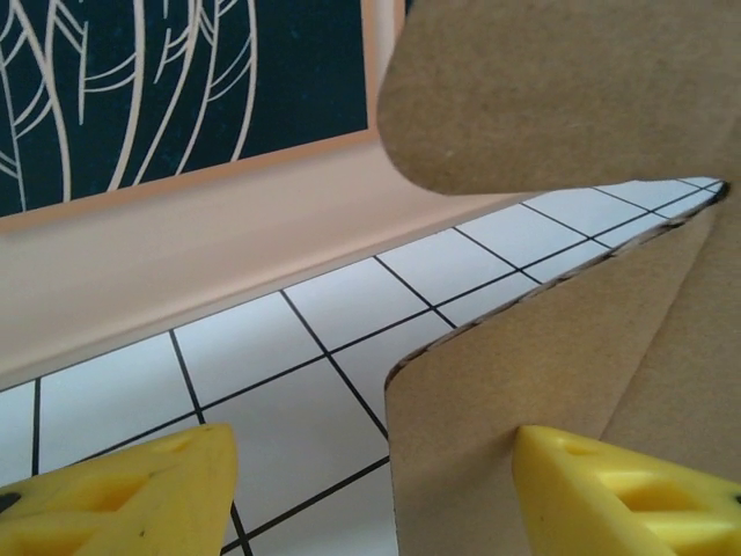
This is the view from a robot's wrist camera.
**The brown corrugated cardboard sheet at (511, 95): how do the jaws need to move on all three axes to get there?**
1.6 cm right / 6.8 cm up / 0.8 cm back.

